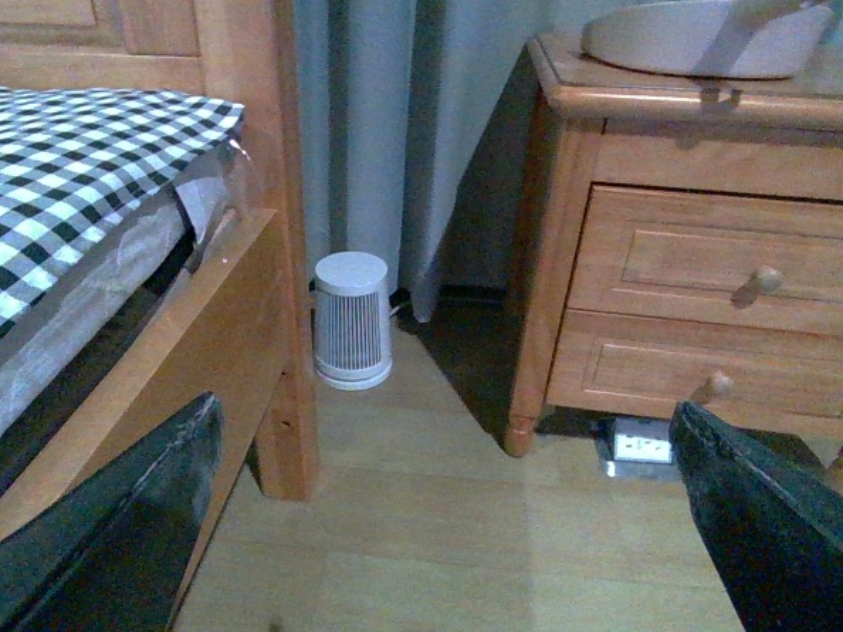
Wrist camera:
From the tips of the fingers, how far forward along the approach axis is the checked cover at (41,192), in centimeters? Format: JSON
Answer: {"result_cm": 17.7}
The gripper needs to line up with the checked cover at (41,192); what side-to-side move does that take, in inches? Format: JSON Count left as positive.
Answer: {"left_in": 6.9}
